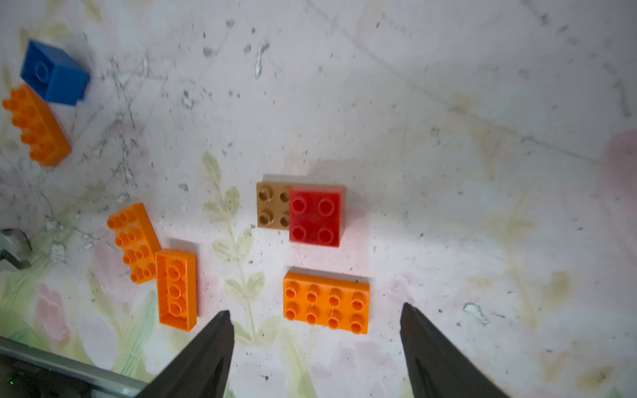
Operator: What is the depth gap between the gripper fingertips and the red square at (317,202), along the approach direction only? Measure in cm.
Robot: 5.3 cm.
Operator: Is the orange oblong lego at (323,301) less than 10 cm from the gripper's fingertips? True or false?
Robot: True.
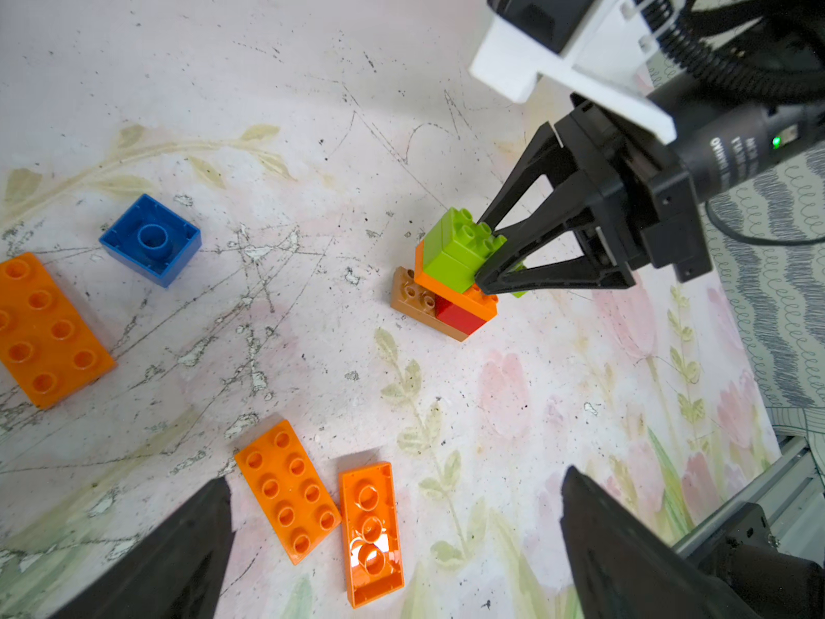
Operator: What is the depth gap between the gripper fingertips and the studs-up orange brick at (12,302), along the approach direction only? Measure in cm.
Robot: 7.7 cm.
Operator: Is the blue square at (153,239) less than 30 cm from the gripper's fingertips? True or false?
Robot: True.
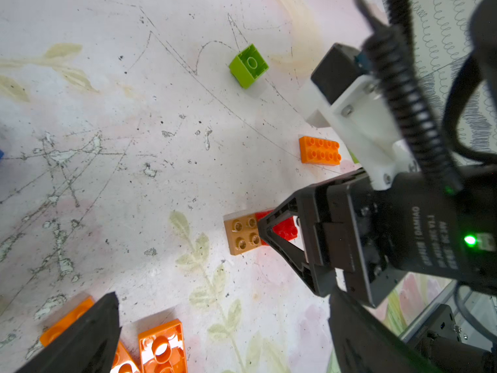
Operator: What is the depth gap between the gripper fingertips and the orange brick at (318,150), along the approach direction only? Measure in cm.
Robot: 21.5 cm.
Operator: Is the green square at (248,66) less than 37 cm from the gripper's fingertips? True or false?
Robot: True.
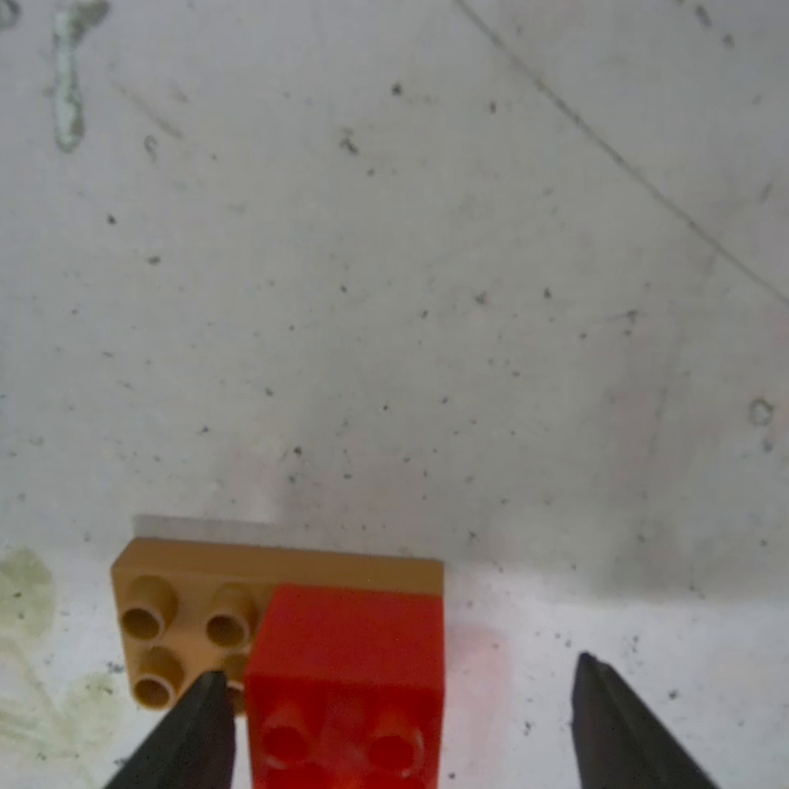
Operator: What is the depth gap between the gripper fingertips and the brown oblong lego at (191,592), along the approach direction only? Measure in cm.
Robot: 1.4 cm.
